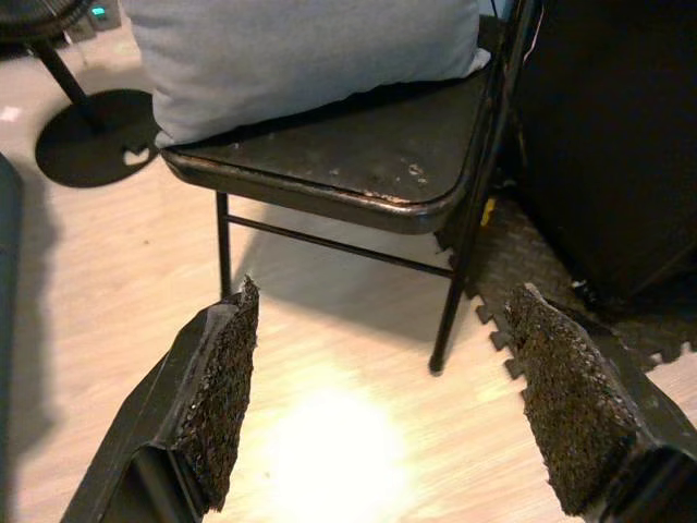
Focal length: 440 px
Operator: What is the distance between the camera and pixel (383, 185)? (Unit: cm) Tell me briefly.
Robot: It's 45.4 cm away.
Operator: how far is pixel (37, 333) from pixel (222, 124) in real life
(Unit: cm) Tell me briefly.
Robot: Approximately 65.3 cm.
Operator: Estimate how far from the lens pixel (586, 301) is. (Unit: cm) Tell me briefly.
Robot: About 77.5 cm.
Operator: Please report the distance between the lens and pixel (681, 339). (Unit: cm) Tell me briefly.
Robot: 74.5 cm from the camera.
